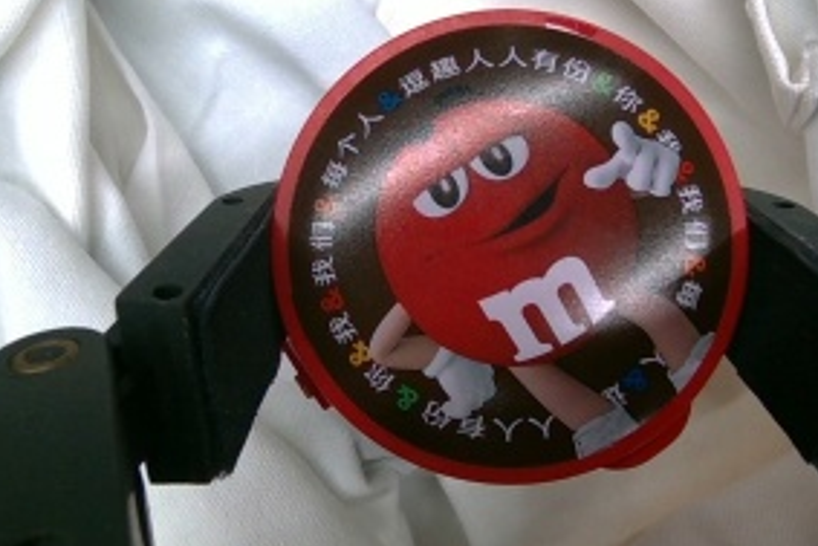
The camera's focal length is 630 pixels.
[request] Does a 30 mm opening suffice to grasp the round red candy tin across its width? Answer in JSON.
[reply] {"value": false}
[request] What's the z-distance of the round red candy tin from the camera, in mm? Answer in JSON.
[reply] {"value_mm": 77}
